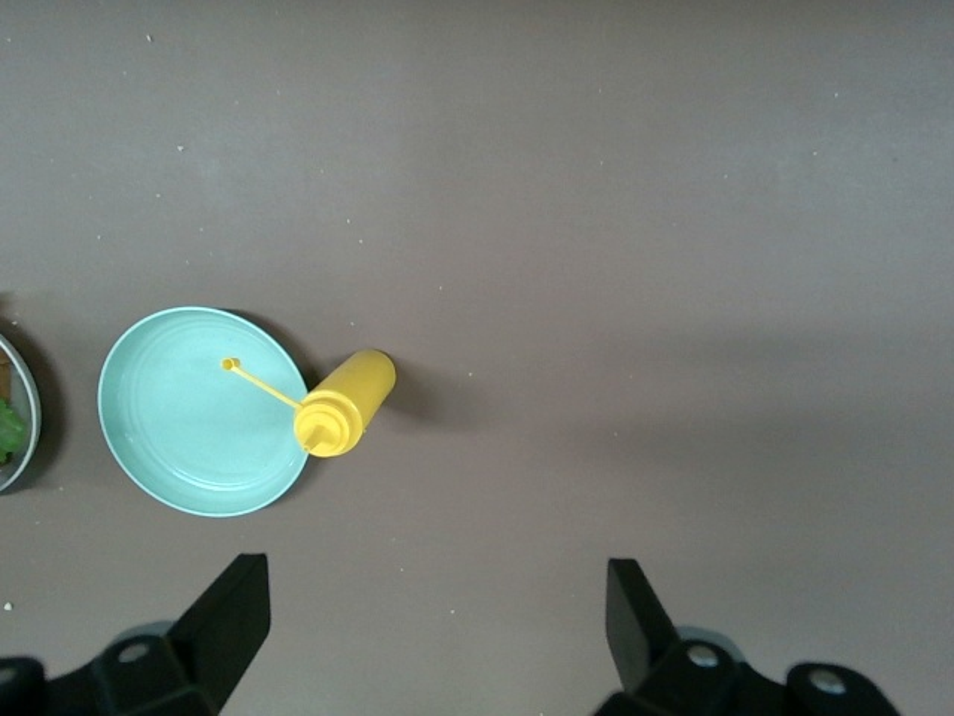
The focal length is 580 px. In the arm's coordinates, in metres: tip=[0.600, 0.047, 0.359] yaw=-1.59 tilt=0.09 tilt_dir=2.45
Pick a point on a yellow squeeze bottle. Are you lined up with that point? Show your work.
Yellow squeeze bottle: at (333, 416)
Spot straight below the gripper: (487, 351)
Gap right in the picture ≈ -0.097 m
Gap up in the picture ≈ -0.017 m
Picture right, in the arm's axes = (cos(yaw), sin(yaw)) = (cos(-1.59), sin(-1.59)) = (-0.019, -1.000)
Picture up, in the arm's axes = (-sin(yaw), cos(yaw)) = (1.000, -0.019)
Move = gap right × picture right + gap up × picture up = -0.097 × (-0.019, -1.000) + (-0.017) × (1.000, -0.019) = (-0.015, 0.097) m
Target = tip + move = (0.600, 0.047) + (-0.015, 0.097) = (0.585, 0.144) m
Length of the move = √((-0.015)² + 0.097²) = 0.098 m
Lined up (within 0.02 m)? 0.098 ≥ 0.02, so no
